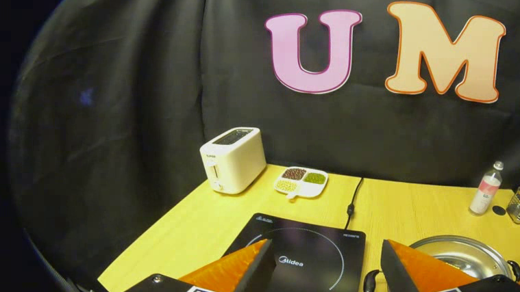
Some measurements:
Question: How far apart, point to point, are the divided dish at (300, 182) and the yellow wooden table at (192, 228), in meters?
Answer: I'd say 0.349m.

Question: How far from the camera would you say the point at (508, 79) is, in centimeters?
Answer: Its depth is about 26.2cm.

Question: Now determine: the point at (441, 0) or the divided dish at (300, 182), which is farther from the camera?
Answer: The divided dish at (300, 182) sits farther back.

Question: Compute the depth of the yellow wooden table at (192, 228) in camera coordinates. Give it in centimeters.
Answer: I'd say 51.4cm.

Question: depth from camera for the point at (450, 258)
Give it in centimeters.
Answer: Somewhere near 24.6cm.

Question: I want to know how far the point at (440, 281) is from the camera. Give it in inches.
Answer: About 2.3in from the camera.

